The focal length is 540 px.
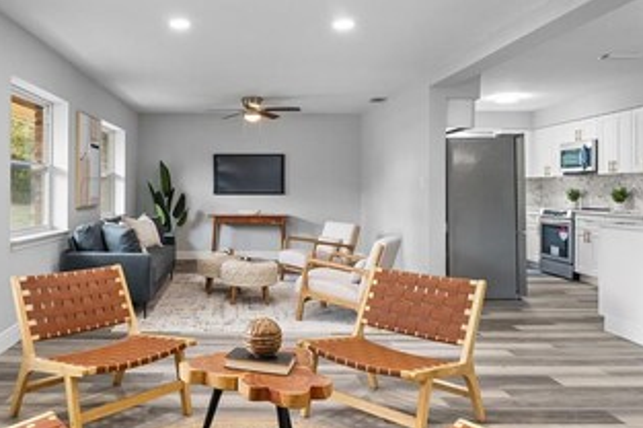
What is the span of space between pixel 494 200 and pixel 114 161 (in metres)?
4.97

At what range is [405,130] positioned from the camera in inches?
256

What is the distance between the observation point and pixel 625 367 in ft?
13.4

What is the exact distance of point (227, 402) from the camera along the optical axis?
301 centimetres

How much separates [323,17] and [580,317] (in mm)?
3718

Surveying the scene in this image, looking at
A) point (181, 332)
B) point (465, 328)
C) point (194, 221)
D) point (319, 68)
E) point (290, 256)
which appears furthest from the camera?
point (194, 221)

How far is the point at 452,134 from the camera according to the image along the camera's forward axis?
21.0 feet

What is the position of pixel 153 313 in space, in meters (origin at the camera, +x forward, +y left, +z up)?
(4.94, 1.60, -0.93)

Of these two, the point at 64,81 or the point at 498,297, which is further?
the point at 498,297

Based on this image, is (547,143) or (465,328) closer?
(465,328)

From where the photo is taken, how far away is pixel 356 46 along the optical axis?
4639 mm

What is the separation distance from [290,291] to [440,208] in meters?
1.97

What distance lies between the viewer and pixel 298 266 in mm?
6520

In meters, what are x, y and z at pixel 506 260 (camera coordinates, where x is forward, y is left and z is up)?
(6.23, -1.90, -0.47)

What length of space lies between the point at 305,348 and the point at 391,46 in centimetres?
289

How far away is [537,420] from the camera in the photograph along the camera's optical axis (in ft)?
9.93

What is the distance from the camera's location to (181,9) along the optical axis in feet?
11.5

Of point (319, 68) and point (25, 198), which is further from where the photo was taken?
point (319, 68)

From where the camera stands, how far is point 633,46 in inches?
206

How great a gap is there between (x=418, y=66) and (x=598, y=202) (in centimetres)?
397

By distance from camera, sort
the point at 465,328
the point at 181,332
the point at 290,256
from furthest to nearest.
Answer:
the point at 290,256, the point at 181,332, the point at 465,328

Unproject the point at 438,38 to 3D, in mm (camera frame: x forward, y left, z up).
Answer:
(4475, -893, 1417)

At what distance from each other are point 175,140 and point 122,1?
210 inches
